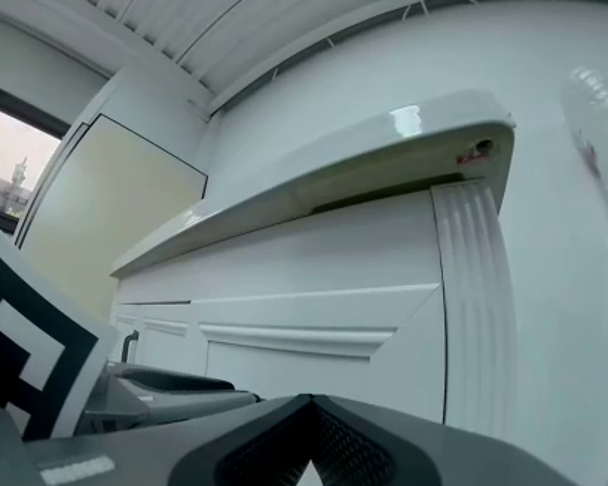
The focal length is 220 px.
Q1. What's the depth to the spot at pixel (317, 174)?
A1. 205 millimetres

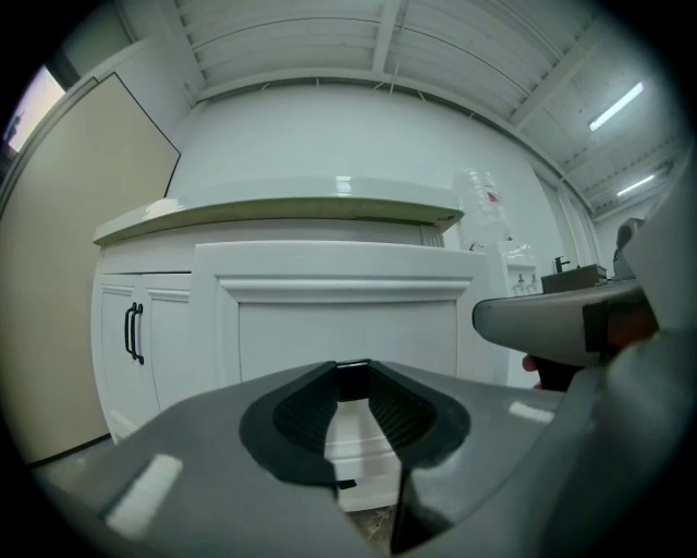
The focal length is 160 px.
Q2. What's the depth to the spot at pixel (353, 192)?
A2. 220 millimetres

